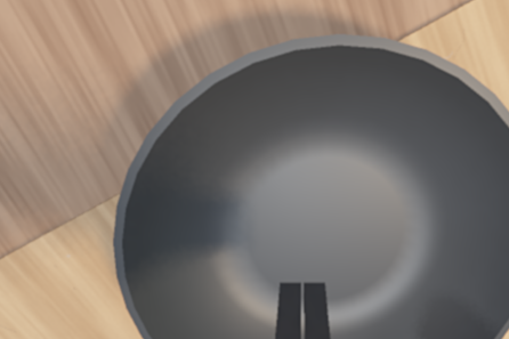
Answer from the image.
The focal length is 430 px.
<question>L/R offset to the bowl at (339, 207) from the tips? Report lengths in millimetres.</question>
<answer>right: 15 millimetres</answer>
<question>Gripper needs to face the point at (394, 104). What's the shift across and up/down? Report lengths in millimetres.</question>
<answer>right: 33 millimetres, then up: 55 millimetres</answer>
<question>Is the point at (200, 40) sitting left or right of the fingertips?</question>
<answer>left</answer>
